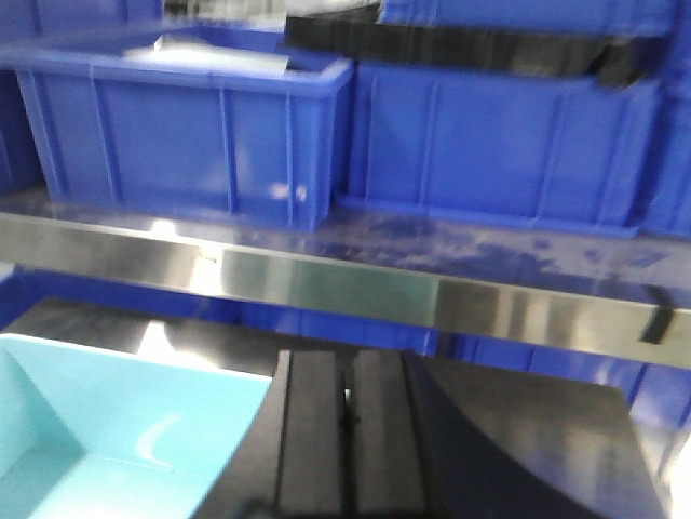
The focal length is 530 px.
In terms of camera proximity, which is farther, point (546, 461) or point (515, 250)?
point (515, 250)

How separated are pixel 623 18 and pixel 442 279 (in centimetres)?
34.6

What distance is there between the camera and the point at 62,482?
38.9 cm

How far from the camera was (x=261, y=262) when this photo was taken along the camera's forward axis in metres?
0.506

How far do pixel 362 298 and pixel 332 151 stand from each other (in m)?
0.160

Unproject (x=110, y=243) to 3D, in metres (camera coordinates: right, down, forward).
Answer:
(-0.234, 0.003, 0.531)

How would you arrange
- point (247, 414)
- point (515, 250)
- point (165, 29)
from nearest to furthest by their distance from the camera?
point (247, 414), point (515, 250), point (165, 29)

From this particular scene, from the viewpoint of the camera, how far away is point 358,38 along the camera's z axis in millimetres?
591

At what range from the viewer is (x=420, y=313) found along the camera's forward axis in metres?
0.493

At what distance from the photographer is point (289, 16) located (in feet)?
2.079

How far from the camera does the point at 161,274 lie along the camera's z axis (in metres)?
0.533

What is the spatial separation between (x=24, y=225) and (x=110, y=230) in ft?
0.317

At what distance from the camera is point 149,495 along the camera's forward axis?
0.385 metres

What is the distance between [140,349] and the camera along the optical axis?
0.518m

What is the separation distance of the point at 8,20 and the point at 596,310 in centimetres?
69.3

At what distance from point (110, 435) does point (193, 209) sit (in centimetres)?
25.4

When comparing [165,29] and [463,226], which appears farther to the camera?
[165,29]

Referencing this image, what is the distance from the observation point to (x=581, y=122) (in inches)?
21.98

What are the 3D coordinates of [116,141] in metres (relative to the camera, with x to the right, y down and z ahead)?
(-0.243, -0.104, 0.564)

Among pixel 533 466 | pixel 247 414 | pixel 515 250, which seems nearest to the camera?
pixel 247 414

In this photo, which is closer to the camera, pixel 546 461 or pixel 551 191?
pixel 546 461

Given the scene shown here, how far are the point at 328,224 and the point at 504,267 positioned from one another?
19.1 cm

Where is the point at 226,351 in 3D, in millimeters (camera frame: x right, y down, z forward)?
(-117, 108, 518)
